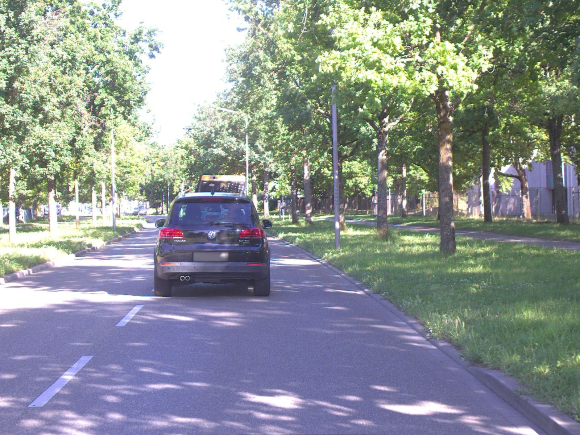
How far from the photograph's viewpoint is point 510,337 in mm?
12364

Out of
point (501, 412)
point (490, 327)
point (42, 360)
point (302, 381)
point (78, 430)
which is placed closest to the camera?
point (78, 430)

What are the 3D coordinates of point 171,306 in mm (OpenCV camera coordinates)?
(-1719, 1287, 18010)

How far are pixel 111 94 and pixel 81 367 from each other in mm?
45010

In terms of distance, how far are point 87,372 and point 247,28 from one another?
3102 centimetres

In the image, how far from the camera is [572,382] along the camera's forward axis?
9.34 m

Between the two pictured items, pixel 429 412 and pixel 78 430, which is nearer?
pixel 78 430

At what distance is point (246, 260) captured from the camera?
1845 centimetres

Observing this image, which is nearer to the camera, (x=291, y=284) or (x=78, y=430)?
(x=78, y=430)

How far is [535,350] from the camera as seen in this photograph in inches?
435

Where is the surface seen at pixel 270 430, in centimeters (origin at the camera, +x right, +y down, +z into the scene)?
(-13, 143, 839)

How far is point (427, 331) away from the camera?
48.0 ft

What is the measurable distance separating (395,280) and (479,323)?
24.9 ft

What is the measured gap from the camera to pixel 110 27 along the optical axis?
57.7m

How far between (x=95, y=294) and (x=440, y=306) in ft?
22.8

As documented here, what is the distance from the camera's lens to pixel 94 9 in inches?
2131

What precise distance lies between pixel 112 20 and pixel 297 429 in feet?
165

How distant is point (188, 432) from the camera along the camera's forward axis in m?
8.30

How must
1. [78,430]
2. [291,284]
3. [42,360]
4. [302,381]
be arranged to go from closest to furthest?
1. [78,430]
2. [302,381]
3. [42,360]
4. [291,284]

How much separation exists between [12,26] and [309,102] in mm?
18860

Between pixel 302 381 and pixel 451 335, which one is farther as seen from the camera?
pixel 451 335

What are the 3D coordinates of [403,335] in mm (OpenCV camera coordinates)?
(1308, 1352, 14357)

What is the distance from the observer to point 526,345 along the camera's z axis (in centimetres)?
1100
